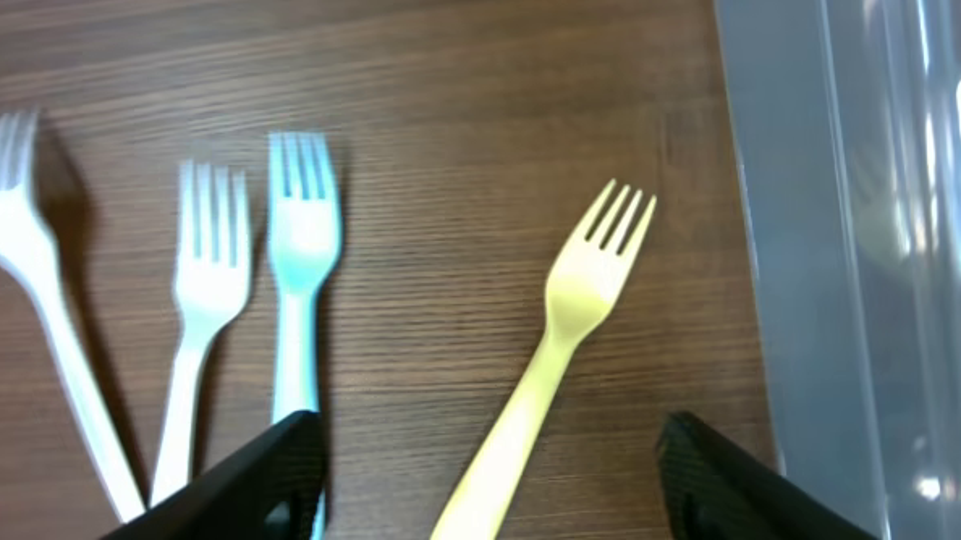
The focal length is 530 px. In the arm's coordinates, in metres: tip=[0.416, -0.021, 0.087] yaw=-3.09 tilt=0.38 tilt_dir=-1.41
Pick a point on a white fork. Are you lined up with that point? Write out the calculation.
White fork: pixel (16, 238)
Going straight down, the gripper lands at: (506, 321)
Offset right in the image ≈ -0.171 m
Offset up in the image ≈ 0.030 m
Image right, in the arm's axes = (cos(yaw), sin(yaw)) = (cos(-3.09), sin(-3.09)) = (-0.999, -0.052)
Image up, in the arm's axes = (-sin(yaw), cos(yaw)) = (0.052, -0.999)
Move = offset right * image right + offset up * image up = -0.171 * (-0.999, -0.052) + 0.030 * (0.052, -0.999) = (0.172, -0.021) m
Goal = tip + move = (0.416, -0.021) + (0.172, -0.021) = (0.588, -0.042) m
Distance to move = sqrt(0.172^2 + (-0.021)^2) = 0.173 m
Lined up (within 0.02 m)? 0.173 >= 0.02, so no
